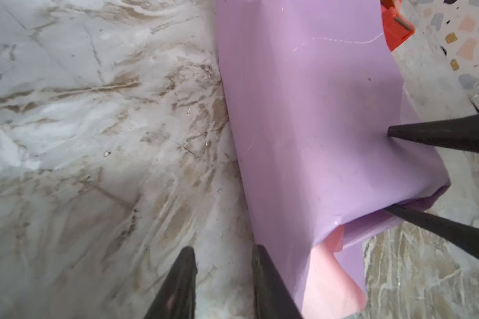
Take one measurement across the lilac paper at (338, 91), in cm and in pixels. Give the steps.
Physical size ≈ 13.8 cm
Endpoints: (231, 126), (399, 72)
Size in the image = √((399 − 231)² + (126 − 72)²) = 176 px
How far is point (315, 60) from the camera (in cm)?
13.9
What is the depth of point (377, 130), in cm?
14.6
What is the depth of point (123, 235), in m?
0.13
